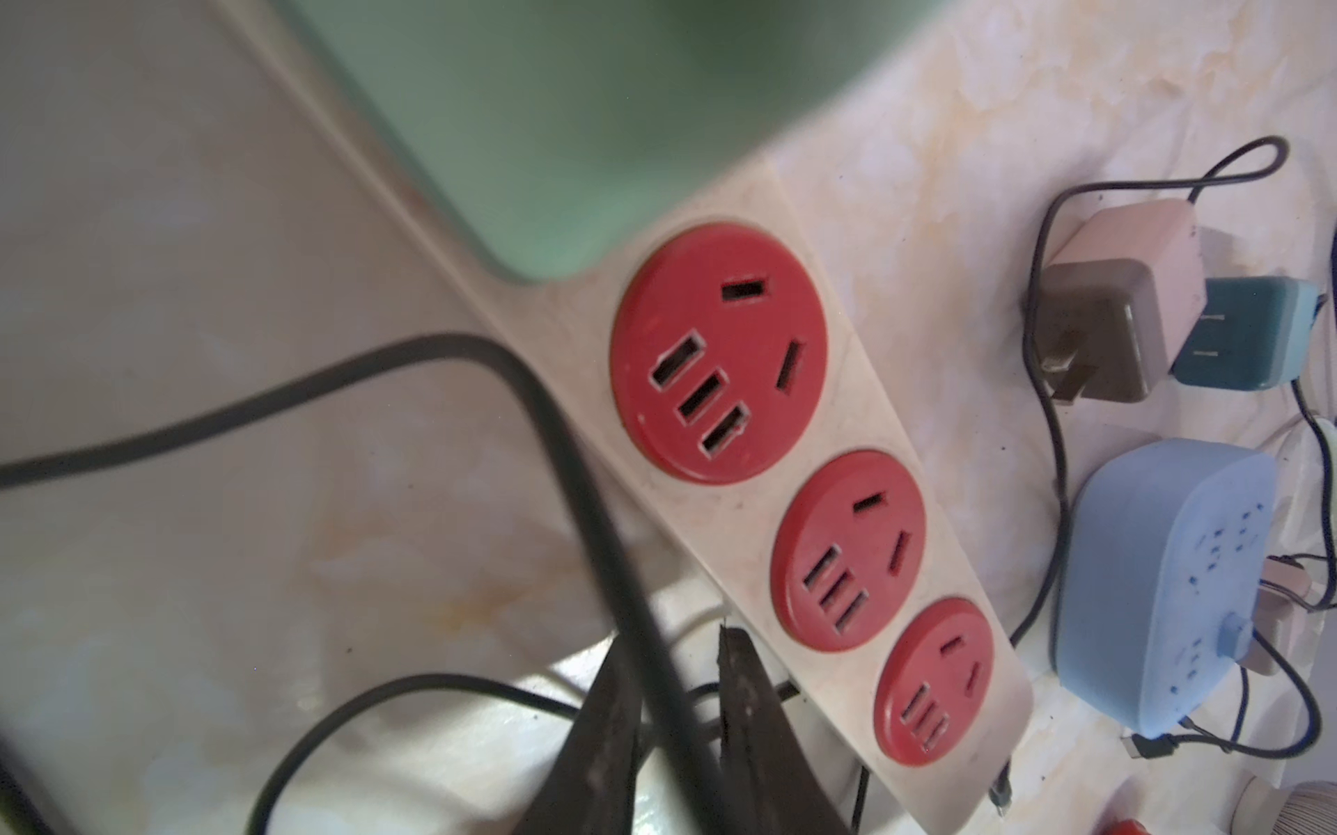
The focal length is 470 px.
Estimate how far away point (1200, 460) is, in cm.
17.2
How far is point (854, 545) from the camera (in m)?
0.093
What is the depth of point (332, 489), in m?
0.079
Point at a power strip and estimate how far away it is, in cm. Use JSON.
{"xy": [874, 682], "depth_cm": 10.5}
